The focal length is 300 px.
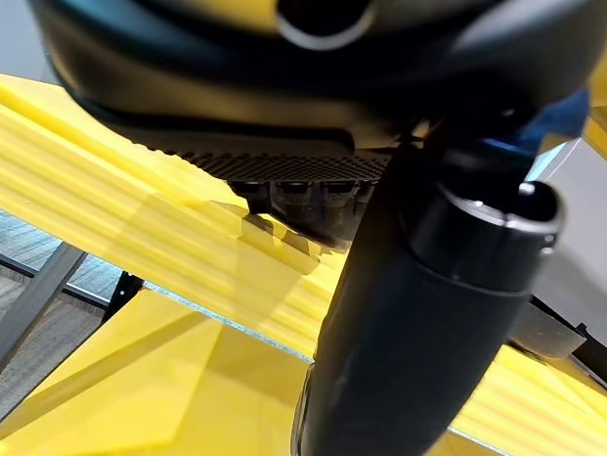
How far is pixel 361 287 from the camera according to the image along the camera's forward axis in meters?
0.071

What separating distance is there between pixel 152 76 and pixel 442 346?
0.077m

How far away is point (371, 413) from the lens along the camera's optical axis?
7.6 cm

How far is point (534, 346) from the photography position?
250mm

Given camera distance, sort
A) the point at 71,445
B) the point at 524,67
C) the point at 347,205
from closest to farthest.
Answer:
the point at 524,67
the point at 347,205
the point at 71,445

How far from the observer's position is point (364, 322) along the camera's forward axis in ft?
0.233

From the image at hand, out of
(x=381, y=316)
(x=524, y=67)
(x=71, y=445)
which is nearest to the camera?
(x=524, y=67)

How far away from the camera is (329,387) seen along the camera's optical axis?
8.2 centimetres

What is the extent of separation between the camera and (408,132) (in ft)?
0.199

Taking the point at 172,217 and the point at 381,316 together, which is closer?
the point at 381,316

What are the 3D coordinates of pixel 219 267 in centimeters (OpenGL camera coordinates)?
(-3.6, -1.7, -13.0)

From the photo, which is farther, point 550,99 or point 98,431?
point 98,431

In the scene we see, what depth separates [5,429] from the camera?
339 mm

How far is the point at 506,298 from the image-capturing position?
0.190ft

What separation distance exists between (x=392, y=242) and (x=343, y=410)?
0.166 feet

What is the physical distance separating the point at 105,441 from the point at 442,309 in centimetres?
48.3

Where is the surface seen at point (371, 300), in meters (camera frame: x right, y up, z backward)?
(0.016, -0.017, -0.069)

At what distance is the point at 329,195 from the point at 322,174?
28 mm

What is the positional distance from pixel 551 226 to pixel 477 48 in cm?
3.5

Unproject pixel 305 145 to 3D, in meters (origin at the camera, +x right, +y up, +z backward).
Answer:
(0.001, 0.018, -0.066)

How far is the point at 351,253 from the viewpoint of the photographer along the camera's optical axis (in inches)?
3.05

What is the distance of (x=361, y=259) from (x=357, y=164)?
0.025 metres
